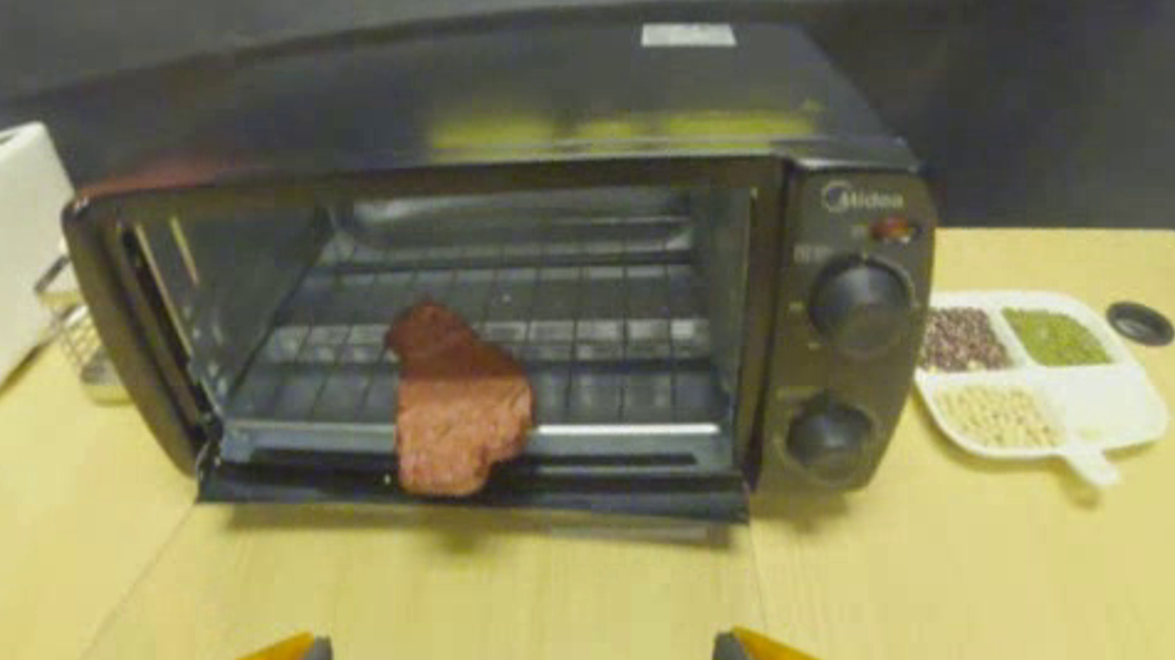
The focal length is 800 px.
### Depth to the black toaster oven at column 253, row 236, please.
40.1 centimetres

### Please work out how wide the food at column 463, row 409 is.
5.9 centimetres

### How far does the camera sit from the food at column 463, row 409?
33.2 centimetres

